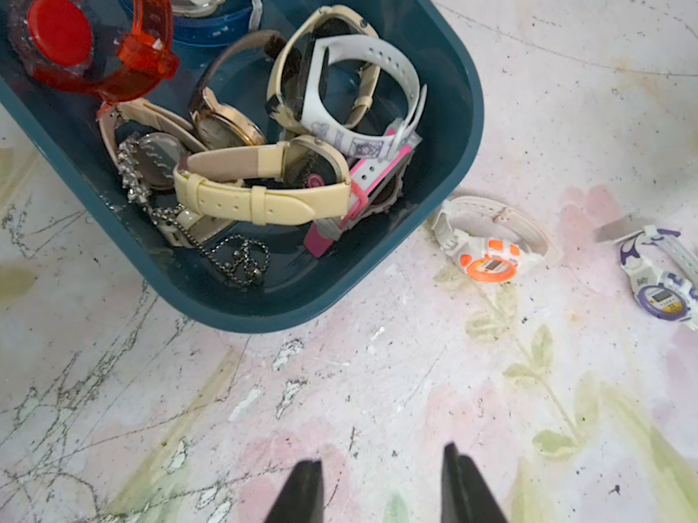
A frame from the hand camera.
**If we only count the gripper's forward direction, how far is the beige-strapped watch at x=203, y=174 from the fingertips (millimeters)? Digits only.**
133

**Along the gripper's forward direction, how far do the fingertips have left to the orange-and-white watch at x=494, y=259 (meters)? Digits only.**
0.151

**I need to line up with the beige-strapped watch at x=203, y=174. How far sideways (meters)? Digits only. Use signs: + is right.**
-0.079

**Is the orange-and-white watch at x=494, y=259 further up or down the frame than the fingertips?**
up

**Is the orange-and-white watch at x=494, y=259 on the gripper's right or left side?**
right

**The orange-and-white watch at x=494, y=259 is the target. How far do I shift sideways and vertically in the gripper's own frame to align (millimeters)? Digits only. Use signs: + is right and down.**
[58, 43]

